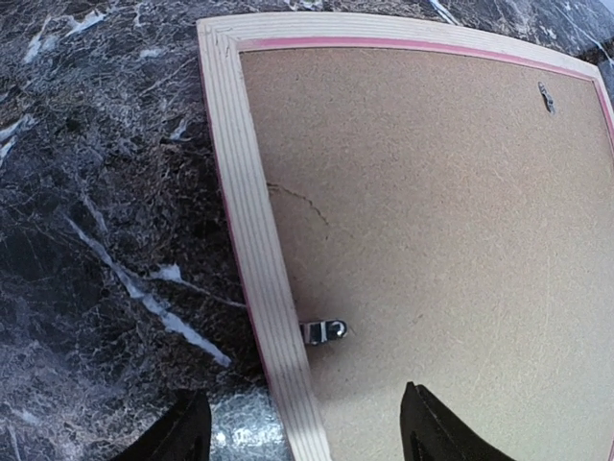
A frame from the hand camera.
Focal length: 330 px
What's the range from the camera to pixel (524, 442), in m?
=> 0.143m
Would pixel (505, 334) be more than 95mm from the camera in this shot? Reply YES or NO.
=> YES
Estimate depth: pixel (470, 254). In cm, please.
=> 13.9cm
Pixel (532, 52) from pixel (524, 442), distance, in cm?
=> 26.5cm
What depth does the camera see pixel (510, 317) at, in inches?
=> 5.6in
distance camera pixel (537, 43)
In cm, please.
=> 18.8cm
